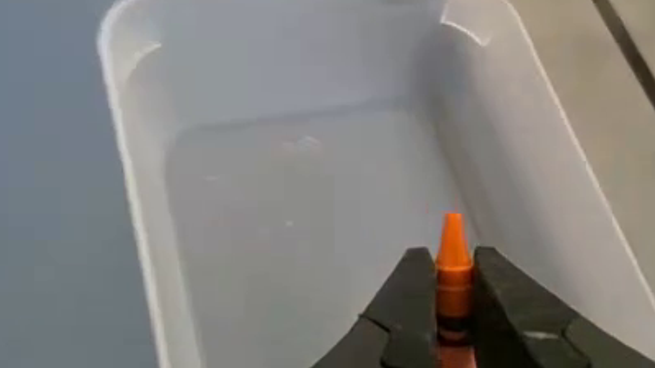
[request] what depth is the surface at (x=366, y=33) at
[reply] 18.7 cm
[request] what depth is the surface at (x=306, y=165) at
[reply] 20.7 cm
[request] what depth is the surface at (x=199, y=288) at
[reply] 18.1 cm
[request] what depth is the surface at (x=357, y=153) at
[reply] 21.3 cm
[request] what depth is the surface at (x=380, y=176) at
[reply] 21.0 cm
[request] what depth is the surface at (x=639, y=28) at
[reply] 154.2 cm
